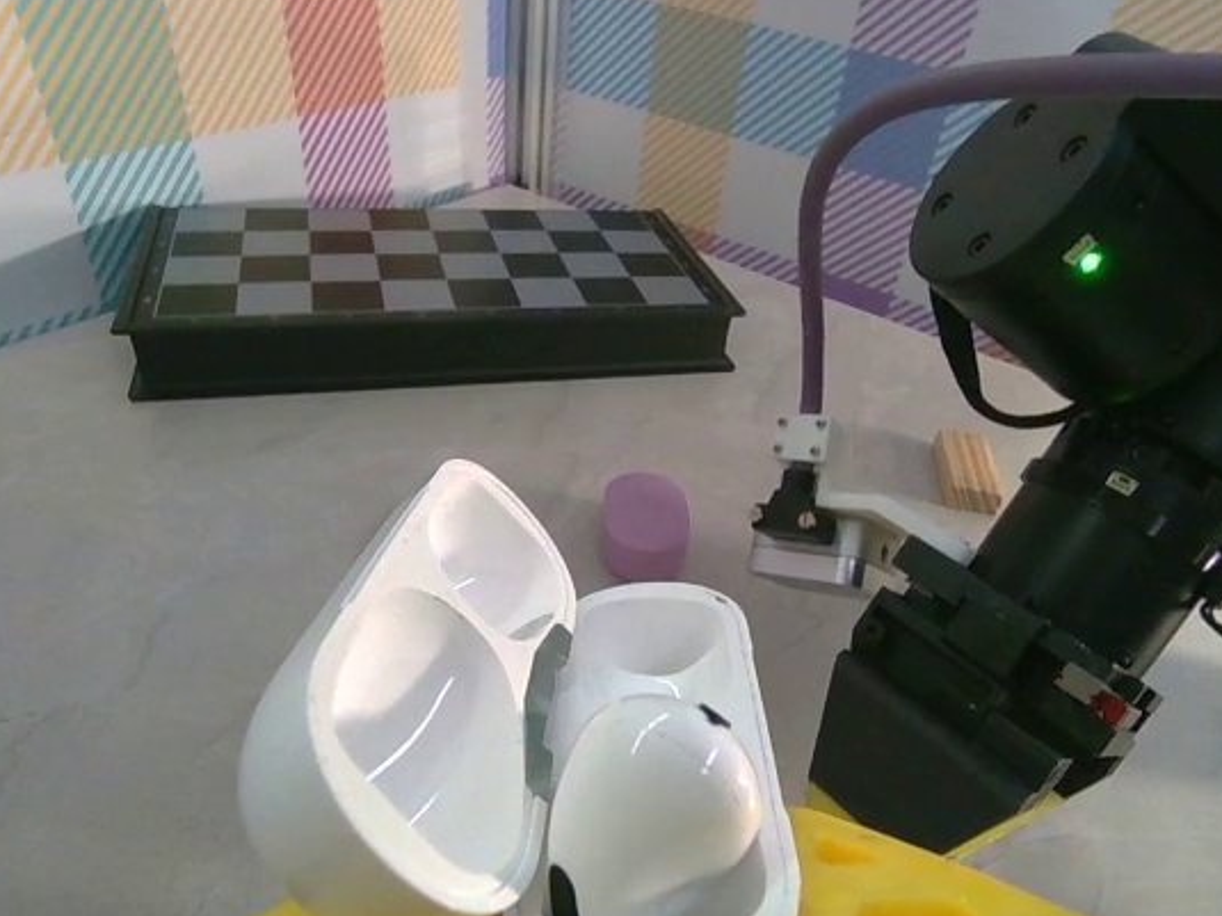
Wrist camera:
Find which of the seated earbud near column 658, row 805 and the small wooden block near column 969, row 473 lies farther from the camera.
the small wooden block
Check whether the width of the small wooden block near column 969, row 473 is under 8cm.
yes
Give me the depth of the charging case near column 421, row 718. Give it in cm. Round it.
around 6cm
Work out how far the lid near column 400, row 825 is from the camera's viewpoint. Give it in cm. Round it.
around 5cm
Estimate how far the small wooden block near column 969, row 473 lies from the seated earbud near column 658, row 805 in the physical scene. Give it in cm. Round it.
around 48cm
